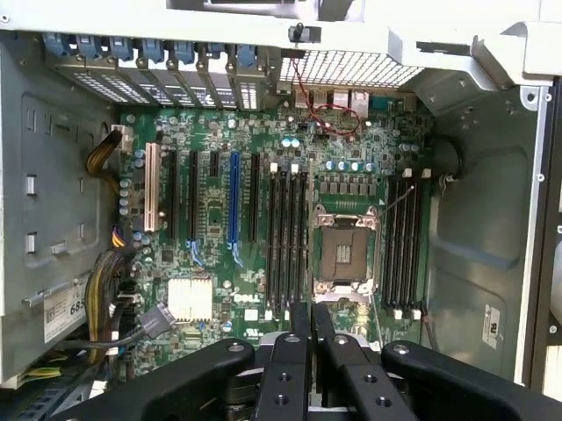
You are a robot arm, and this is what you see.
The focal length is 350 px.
nearest pick (point 525,321, point 55,373): point 525,321
depth reading for point 332,295: 14.5 inches
point 378,304 depth value: 14.7 inches
point 198,359 vs point 245,184 farther: point 245,184
point 291,124 camera depth: 13.9 inches
